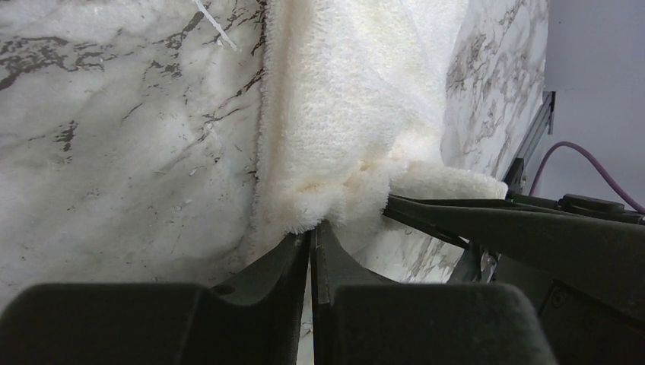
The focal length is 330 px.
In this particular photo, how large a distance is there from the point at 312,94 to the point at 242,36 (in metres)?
0.03

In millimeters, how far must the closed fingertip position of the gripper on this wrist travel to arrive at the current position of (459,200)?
70

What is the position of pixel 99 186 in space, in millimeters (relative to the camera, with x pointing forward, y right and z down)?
(92, -64, 0)

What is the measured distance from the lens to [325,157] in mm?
139

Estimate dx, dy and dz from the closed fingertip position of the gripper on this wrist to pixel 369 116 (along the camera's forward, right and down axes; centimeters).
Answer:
(0.9, 2.8, -5.2)

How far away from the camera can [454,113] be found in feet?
0.93

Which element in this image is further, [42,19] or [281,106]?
[281,106]

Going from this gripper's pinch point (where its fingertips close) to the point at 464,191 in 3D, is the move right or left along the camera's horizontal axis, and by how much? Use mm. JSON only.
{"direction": "right", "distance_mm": 73}

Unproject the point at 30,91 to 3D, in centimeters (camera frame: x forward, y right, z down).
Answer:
(7.8, -7.1, -2.3)

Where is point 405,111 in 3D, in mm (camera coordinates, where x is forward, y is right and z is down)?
(189, 46, -43)

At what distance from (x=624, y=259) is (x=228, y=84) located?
0.13 meters

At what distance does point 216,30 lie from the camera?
0.11m

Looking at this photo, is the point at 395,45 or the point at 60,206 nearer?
the point at 60,206

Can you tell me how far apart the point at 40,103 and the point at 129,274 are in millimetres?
54

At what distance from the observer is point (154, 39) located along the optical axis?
0.316ft

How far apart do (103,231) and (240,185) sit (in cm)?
4.8

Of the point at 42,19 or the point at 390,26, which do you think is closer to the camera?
the point at 42,19

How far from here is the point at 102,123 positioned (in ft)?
0.30

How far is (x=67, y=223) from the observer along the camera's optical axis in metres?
0.09

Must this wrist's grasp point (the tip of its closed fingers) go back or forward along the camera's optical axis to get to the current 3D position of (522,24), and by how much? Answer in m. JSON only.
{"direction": "forward", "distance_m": 0.249}

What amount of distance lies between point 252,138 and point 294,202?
30 mm

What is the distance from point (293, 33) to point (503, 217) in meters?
0.10

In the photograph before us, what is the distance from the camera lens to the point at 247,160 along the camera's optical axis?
12.9cm

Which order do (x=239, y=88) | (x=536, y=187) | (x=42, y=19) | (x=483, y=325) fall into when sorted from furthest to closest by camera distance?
(x=536, y=187)
(x=239, y=88)
(x=42, y=19)
(x=483, y=325)

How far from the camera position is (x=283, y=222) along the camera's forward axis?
13.2 centimetres

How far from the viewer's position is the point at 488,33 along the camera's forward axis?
31.3cm

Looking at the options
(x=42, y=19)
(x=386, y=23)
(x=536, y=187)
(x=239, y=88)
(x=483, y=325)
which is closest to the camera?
(x=483, y=325)
